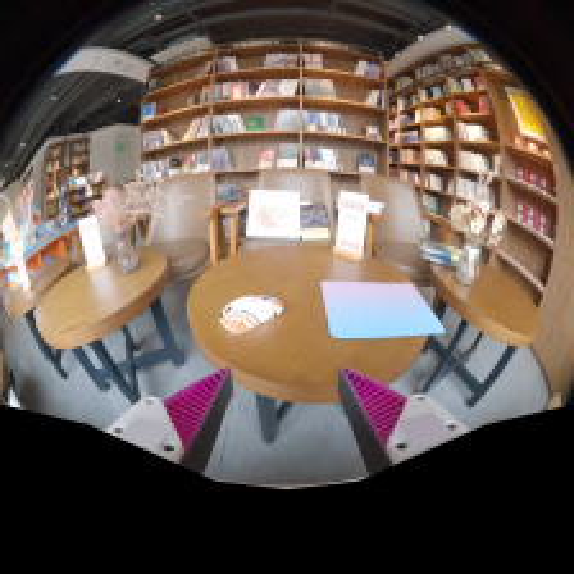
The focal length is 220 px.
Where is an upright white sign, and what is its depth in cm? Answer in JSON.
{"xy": [272, 216], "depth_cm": 118.2}
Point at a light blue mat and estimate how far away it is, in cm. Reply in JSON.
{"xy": [377, 311], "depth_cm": 45.2}
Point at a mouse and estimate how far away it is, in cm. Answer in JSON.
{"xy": [249, 313], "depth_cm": 40.5}
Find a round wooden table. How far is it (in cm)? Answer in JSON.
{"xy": [303, 360], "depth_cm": 34.2}
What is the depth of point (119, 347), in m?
0.949
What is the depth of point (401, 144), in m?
2.824
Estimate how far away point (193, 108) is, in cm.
147.8
